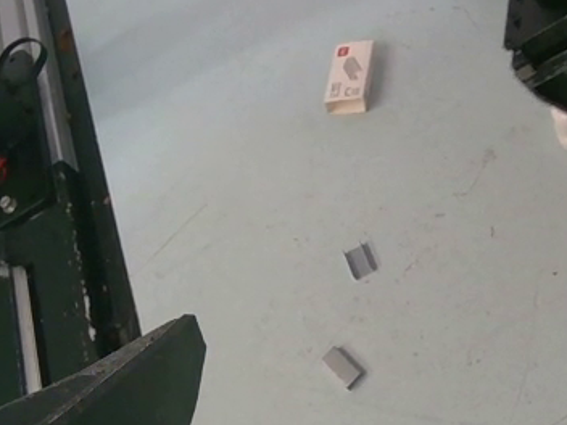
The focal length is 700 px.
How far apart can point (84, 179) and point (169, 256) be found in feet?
0.45

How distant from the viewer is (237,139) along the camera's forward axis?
0.55 m

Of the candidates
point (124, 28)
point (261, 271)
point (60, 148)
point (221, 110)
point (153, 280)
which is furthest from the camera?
point (124, 28)

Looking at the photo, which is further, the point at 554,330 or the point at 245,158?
the point at 245,158

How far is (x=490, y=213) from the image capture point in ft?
1.38

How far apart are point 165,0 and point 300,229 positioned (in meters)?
0.31

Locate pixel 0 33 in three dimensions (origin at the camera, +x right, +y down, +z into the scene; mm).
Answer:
(-278, -179, 765)

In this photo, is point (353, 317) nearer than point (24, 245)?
Yes

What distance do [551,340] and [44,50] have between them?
0.50 metres

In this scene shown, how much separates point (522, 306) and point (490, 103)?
0.494 ft

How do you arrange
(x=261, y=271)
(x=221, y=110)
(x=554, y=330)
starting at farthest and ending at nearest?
(x=221, y=110) → (x=261, y=271) → (x=554, y=330)

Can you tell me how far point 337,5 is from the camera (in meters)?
0.57

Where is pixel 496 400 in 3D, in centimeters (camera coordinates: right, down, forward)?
(11.7, 10.3, 36.4)

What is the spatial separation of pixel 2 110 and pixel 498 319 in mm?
451

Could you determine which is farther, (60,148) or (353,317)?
(60,148)

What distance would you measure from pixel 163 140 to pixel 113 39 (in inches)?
5.94

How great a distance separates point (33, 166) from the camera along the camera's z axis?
62.3 cm

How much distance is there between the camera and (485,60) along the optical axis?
0.48 meters

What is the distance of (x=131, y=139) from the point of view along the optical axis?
1.978ft

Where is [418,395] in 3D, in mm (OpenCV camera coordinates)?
(77, 105, 386)

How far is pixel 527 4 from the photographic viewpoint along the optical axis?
336 millimetres

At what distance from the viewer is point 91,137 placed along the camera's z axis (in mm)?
633

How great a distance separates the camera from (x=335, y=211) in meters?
0.47
